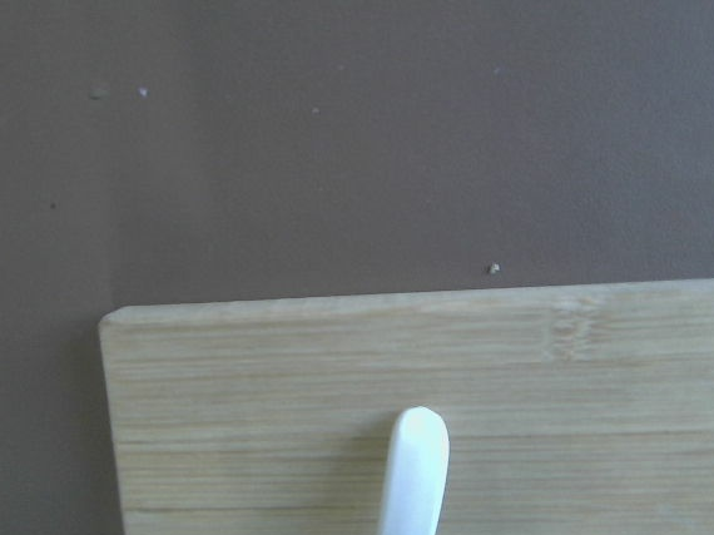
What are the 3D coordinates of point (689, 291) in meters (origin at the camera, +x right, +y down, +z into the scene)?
(0.094, 0.007, 0.165)

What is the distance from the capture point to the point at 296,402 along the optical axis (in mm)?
178

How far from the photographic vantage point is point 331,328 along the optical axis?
0.571 feet

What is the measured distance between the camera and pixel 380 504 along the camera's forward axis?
181 millimetres

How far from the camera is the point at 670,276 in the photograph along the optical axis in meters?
0.180

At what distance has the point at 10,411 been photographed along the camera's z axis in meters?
0.205

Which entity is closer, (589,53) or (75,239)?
(589,53)

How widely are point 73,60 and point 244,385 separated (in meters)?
0.118

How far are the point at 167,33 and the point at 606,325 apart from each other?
160 mm

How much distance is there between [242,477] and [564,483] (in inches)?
3.88

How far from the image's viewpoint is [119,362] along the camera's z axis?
181 mm

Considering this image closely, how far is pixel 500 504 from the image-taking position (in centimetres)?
17.8

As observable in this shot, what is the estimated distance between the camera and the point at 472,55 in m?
0.175

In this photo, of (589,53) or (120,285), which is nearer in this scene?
(589,53)

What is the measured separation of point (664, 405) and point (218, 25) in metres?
0.176

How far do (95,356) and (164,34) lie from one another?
0.360 ft

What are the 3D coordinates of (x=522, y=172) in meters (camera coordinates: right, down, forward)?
(0.051, -0.029, 0.179)

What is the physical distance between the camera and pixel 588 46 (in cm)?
17.2

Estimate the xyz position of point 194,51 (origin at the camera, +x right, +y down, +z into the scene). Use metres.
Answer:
(-0.051, -0.068, 0.181)

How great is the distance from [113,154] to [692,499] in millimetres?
209
